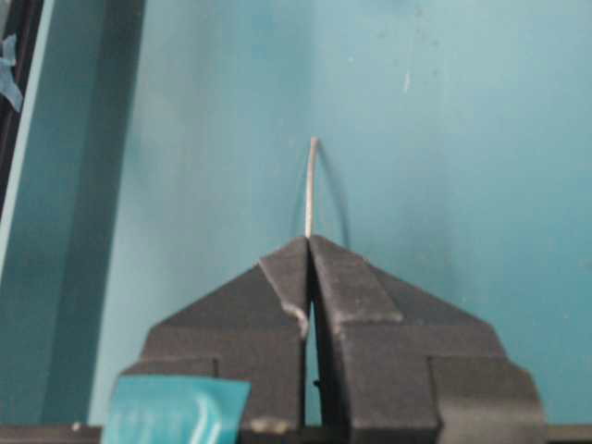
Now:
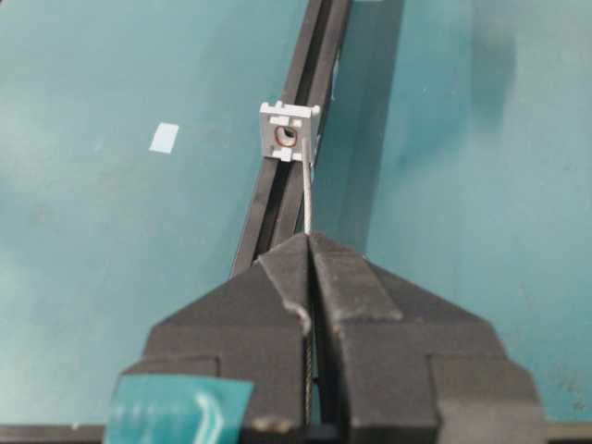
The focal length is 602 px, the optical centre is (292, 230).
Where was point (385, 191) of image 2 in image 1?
[143, 97]
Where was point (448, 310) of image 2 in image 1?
on the gripper
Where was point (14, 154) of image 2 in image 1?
out of view
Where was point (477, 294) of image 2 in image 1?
[262, 224]
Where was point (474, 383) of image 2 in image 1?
on the gripper
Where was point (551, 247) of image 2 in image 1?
[356, 146]
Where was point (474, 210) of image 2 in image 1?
[260, 108]
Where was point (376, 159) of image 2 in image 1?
[130, 51]
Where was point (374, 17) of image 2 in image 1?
out of view
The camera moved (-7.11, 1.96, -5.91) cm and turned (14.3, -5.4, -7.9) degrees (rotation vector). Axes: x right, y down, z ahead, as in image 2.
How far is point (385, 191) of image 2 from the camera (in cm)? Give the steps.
Same point in image 1: (143, 97)
Lens distortion: small
Corrected for the turn = (143, 97) rotated by (-14.3, 5.4, 7.9) degrees = (214, 236)
Shift in x = 214 - 385 = -171 px
Pixels from centre = 214 - 292 = -78 px
Depth = (focal length * move right - pixels from centre * move ahead) / shift = (602 * (-7.11) - (-78) * (-5.91)) / (-171) = (-4280.22 - 460.98) / (-171) = -4741.2 / (-171) = 27.7 cm
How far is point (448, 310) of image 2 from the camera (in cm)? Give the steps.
Same point in image 1: it moves with the camera, so can't triangulate
Depth ~ 9.2 cm
